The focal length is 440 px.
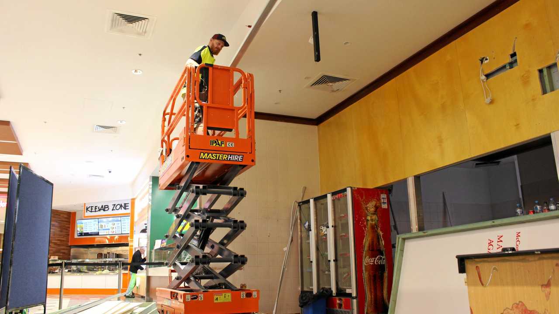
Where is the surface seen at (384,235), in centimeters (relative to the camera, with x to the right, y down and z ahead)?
(168, 125, 698)

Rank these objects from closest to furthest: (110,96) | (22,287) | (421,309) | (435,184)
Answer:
(22,287), (421,309), (435,184), (110,96)

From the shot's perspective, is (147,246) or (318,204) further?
(147,246)

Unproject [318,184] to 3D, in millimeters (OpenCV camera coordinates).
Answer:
(806, 563, 9062)

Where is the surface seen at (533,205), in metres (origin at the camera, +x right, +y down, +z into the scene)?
(3.06, 0.58, 5.29)

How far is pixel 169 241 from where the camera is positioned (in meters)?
11.1

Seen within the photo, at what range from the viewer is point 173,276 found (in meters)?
8.52

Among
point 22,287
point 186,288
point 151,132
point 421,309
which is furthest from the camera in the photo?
point 151,132

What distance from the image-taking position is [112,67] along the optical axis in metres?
7.58

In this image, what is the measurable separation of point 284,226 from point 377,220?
218cm

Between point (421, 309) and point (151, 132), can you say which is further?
point (151, 132)

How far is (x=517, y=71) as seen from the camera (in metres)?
5.05

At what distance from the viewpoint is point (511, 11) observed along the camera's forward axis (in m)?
5.15

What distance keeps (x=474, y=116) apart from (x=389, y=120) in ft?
5.52

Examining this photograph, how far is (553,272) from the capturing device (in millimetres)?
2611

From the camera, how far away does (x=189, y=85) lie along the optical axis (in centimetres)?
498

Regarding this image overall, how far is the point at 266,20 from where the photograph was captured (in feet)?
18.6

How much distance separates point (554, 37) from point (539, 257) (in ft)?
9.81

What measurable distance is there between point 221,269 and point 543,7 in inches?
245

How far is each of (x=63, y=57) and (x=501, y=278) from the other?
7034mm

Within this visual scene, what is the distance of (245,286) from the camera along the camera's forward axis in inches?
279

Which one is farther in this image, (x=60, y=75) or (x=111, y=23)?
(x=60, y=75)

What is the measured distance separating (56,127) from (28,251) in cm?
968
